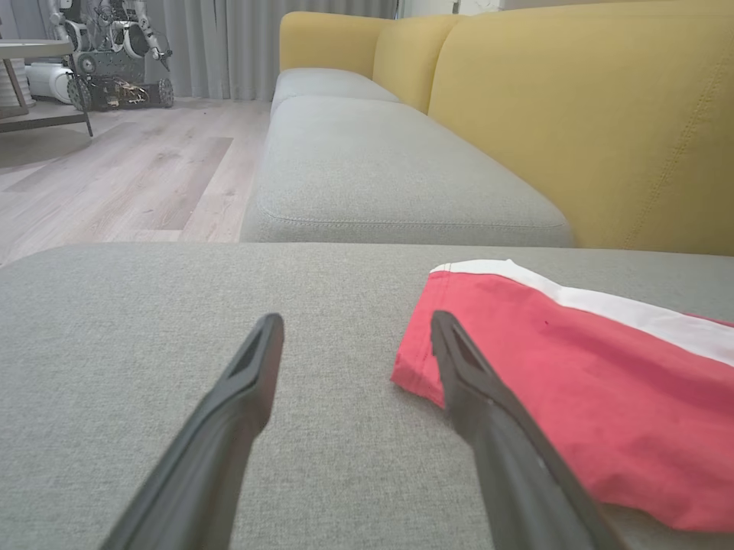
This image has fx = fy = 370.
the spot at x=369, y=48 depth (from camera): 247.5 centimetres
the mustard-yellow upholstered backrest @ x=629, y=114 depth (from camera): 59.4 centimetres
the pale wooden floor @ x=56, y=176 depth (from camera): 144.5 centimetres
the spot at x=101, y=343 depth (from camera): 24.7 centimetres
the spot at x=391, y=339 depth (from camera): 26.9 centimetres
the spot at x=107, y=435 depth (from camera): 18.9 centimetres
